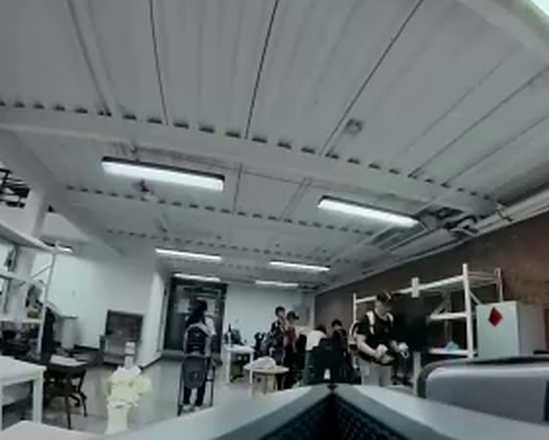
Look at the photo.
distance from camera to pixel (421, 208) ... 3.6 m
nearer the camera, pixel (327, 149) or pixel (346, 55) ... pixel (346, 55)
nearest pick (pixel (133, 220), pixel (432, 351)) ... pixel (432, 351)
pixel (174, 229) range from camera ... 5.6 m
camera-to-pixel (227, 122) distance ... 2.6 m
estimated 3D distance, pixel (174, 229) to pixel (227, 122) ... 3.5 m
